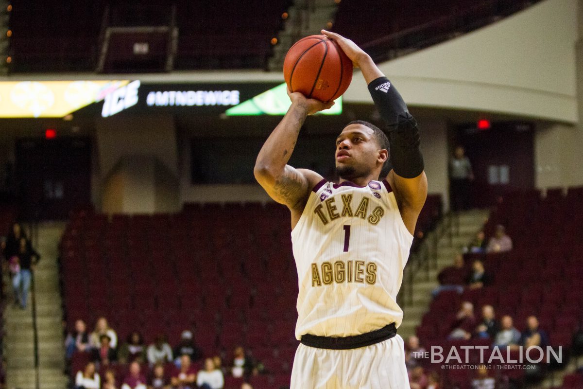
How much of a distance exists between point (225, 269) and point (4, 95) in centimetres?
433

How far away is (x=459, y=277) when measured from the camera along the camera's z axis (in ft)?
41.5

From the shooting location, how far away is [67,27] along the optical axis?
628 inches

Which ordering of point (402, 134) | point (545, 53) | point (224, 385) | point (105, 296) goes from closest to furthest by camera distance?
point (402, 134) < point (224, 385) < point (105, 296) < point (545, 53)

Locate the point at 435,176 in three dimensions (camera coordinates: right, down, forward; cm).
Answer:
(268, -33, 1645)

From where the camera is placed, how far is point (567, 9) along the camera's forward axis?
52.0 ft

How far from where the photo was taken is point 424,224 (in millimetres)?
14898

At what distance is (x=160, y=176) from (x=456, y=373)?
25.9 ft

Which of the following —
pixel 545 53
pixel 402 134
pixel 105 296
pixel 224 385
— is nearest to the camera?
pixel 402 134

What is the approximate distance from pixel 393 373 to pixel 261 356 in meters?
8.33

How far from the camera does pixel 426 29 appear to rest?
1473 cm

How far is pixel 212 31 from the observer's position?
15398 millimetres

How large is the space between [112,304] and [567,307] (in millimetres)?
6305

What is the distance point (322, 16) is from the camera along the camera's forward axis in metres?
15.5

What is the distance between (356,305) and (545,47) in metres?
13.3

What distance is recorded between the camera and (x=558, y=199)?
44.5 feet

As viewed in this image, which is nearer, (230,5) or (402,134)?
(402,134)

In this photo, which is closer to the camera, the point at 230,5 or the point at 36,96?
the point at 36,96

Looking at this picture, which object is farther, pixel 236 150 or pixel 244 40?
pixel 236 150

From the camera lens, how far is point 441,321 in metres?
11.5

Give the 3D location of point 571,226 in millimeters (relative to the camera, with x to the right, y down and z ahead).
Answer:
(4053, 461, 12797)

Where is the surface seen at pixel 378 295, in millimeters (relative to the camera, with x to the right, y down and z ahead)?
(331, 384, 3365)

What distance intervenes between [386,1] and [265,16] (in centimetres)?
228
